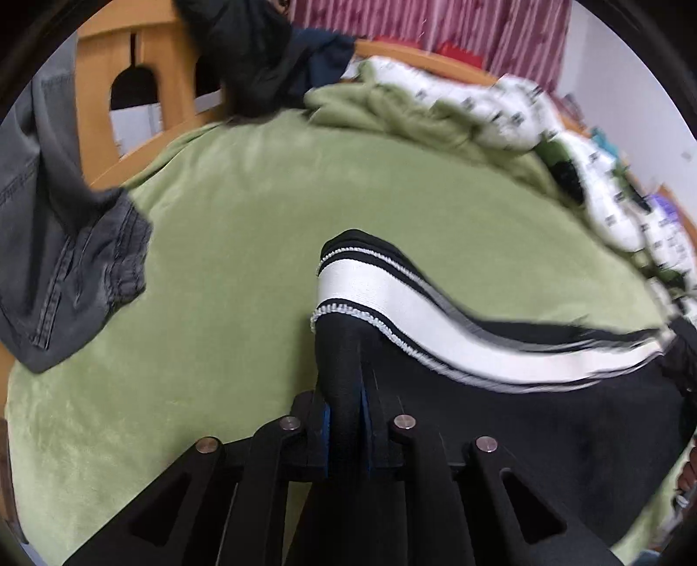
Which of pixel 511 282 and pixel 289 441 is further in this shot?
pixel 511 282

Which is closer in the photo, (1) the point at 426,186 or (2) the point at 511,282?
(2) the point at 511,282

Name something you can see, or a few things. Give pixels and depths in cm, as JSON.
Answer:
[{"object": "green blanket", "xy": [392, 108], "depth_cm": 49.1}, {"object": "green bed", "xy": [218, 240], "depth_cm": 26.1}]

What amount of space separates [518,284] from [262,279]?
290 millimetres

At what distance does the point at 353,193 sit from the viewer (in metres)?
0.35

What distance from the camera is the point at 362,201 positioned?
33.3cm

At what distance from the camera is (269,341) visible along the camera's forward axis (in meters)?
0.20

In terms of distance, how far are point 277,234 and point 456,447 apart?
0.854ft

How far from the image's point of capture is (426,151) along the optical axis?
1.669 ft

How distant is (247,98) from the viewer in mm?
466

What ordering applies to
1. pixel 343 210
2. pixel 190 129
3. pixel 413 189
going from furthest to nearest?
pixel 190 129
pixel 413 189
pixel 343 210

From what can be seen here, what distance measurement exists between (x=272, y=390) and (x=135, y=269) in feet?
0.61

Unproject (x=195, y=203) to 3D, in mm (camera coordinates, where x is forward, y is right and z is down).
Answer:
(298, -197, -130)

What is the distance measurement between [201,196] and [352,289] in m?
0.30

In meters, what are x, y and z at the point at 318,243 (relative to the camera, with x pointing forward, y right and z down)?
(0.273, -0.027, -0.061)

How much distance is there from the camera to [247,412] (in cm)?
16.2

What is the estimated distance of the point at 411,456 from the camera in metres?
0.06

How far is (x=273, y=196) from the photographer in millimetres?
320
